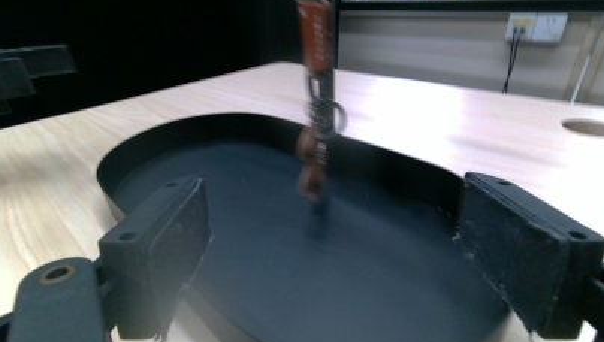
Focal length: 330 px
Input: whats closer to the camera the spot at pixel x=54, y=251 or the spot at pixel x=242, y=305
Output: The spot at pixel x=242, y=305
Input: camera to the spot at pixel x=259, y=12 distance pls
Output: 40.0 inches
Input: Who is nearer to the camera, the tray floor at x=287, y=277 or the spot at pixel x=443, y=20?
Output: The tray floor at x=287, y=277
Input: Say the depth of the spot at pixel x=518, y=297.
Output: 2.8 inches
Input: How far is the spot at pixel x=235, y=262 from where the picture was taken?
Output: 7.2 inches
